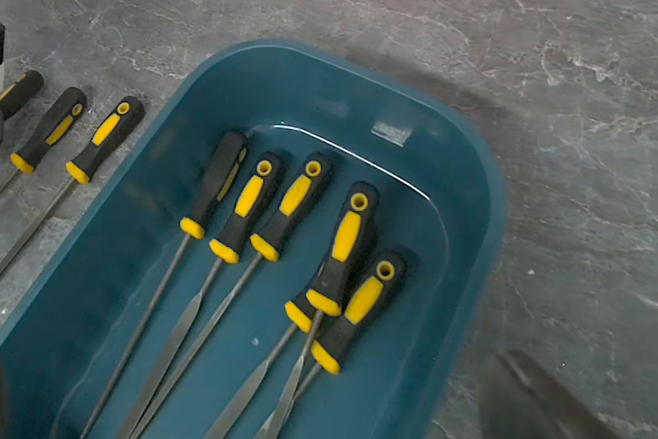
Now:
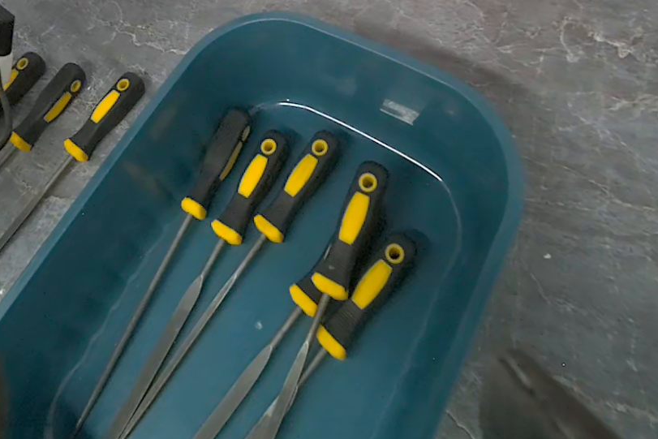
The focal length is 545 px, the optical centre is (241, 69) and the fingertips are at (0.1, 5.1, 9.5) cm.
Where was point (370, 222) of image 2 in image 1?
[362, 240]
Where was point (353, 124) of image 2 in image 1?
[345, 146]
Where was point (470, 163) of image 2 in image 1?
[456, 183]
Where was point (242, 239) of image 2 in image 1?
[239, 258]
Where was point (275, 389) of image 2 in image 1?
[271, 403]
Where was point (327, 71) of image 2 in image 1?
[320, 95]
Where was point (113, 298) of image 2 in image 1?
[114, 316]
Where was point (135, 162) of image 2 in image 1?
[135, 184]
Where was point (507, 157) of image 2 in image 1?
[490, 177]
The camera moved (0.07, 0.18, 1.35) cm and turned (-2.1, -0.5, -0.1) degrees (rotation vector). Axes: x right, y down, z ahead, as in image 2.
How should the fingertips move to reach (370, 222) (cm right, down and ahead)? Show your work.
Same point in image 1: (362, 240)
Lens distortion: small
Corrected for the turn = (362, 240) rotated by (2.1, 0.5, 0.1) degrees = (365, 219)
Shift in x = 365 - 370 = -5 px, too small to triangulate
Depth ~ 25.4 cm
Right of the camera ~ 6.0 cm
Down from the camera ~ 6.7 cm
Offset = (right, down, depth) - fingertips = (6.0, 6.7, 25.4) - (0.1, 5.1, 9.5) = (5.9, 1.6, 15.9) cm
Would closing now pinch that exact spot? no
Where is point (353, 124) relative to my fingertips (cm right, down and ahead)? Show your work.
Same point in image 1: (345, 146)
Lens distortion: small
Corrected for the turn = (345, 146) rotated by (2.1, 0.5, 0.1) degrees = (349, 126)
Shift in x = 349 - 353 = -4 px, too small to triangulate
Depth ~ 30.3 cm
Right of the camera ~ 6.2 cm
Down from the camera ~ 2.8 cm
Offset = (right, down, depth) - fingertips = (6.2, 2.8, 30.3) - (0.1, 5.1, 9.5) = (6.1, -2.3, 20.8) cm
Would closing now pinch that exact spot? no
